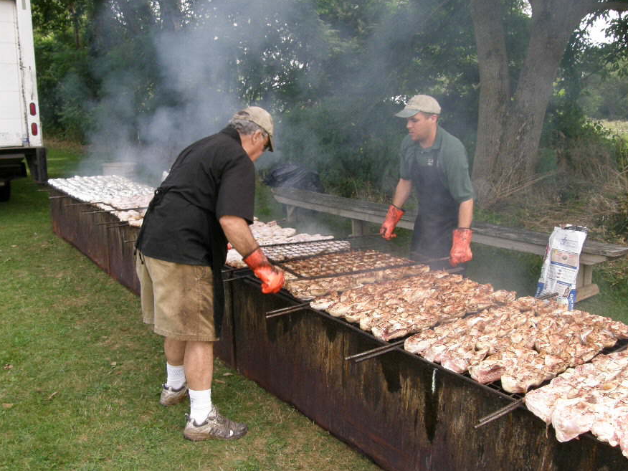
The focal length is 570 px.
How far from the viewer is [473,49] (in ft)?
32.7

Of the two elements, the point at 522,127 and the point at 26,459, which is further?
the point at 522,127

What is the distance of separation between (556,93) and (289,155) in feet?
15.7

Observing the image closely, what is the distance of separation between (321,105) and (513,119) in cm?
340

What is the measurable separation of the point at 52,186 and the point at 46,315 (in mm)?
3609

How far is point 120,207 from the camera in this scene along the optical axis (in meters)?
6.65

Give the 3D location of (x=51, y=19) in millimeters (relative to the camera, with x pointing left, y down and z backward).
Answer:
(9122, -7490, -19892)

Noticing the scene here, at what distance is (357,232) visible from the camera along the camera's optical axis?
7272 millimetres

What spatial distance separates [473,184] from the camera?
317 inches

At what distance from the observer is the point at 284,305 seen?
3.58 meters

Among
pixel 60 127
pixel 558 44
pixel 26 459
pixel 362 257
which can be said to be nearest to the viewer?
pixel 26 459

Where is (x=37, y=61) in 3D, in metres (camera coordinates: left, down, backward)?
(11.27, -7.10, -23.34)

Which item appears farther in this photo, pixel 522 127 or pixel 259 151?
pixel 522 127

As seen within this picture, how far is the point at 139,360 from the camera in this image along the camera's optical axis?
4.59 metres

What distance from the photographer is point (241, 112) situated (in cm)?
332

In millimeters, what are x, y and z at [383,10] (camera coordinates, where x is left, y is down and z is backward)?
(-1181, -3839, -9747)

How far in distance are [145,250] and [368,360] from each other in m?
1.44

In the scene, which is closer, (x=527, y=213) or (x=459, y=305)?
(x=459, y=305)

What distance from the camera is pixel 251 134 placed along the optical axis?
327 cm

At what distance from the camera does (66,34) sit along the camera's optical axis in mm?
22228

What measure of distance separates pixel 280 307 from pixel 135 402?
128 cm

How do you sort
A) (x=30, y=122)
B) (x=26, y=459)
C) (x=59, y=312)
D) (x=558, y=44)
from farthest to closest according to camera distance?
1. (x=30, y=122)
2. (x=558, y=44)
3. (x=59, y=312)
4. (x=26, y=459)

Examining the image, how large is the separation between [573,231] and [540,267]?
5.73ft
